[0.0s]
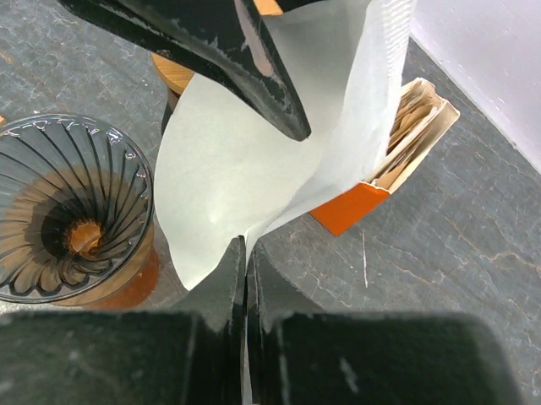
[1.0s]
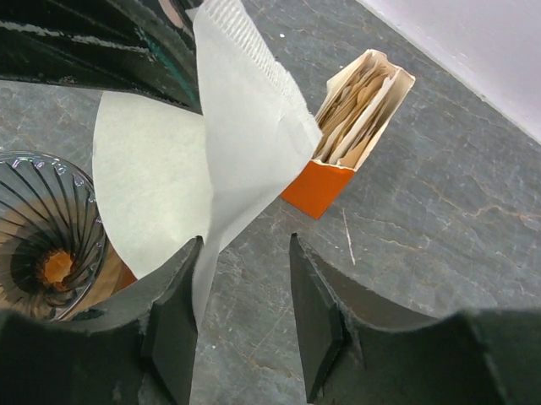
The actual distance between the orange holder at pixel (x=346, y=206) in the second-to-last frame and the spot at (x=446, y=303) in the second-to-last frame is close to 18.5 cm.
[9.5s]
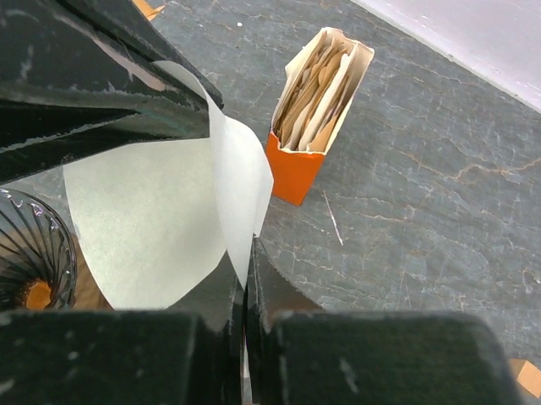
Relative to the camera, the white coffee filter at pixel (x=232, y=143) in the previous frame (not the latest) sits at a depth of 11.2 cm.
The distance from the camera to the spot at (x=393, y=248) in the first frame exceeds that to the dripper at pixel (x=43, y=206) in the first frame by 21.5 cm.
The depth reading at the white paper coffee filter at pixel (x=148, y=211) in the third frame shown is 15.1 cm.
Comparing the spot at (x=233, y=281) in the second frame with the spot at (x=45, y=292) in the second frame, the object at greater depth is the spot at (x=233, y=281) in the second frame.
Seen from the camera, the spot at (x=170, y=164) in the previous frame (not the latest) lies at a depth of 14.1 cm.
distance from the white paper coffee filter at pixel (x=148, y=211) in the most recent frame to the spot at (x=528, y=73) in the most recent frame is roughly 57.6 cm
